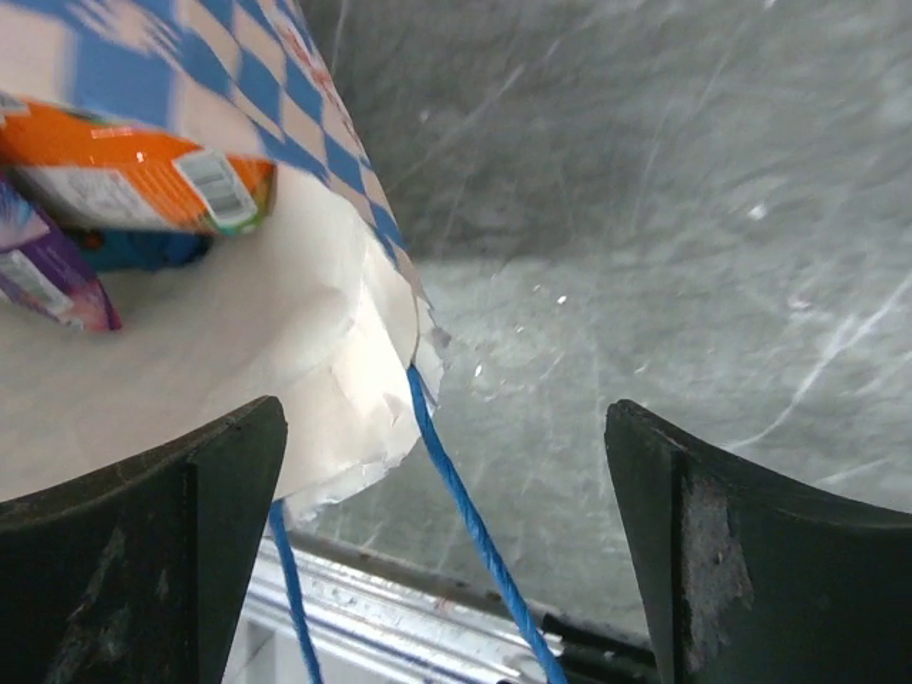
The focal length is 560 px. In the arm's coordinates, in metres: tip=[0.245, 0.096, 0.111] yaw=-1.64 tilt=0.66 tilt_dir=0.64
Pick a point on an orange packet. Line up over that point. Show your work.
Orange packet: at (130, 177)
Spot straight below the gripper: (569, 293)
Offset right in the picture ≈ -0.148 m
Offset up in the picture ≈ 0.047 m
Picture right, in the arm's axes = (cos(yaw), sin(yaw)) = (cos(-1.64), sin(-1.64)) = (-0.069, -0.998)
Picture up, in the arm's axes = (-sin(yaw), cos(yaw)) = (0.998, -0.069)
Move = offset right * picture right + offset up * picture up = -0.148 * (-0.069, -0.998) + 0.047 * (0.998, -0.069) = (0.057, 0.144) m
Target = tip + move = (0.245, 0.096) + (0.057, 0.144) = (0.302, 0.240) m
Length of the move = sqrt(0.057^2 + 0.144^2) = 0.155 m
Lined up already (within 0.02 m)? 0.155 >= 0.02, so no
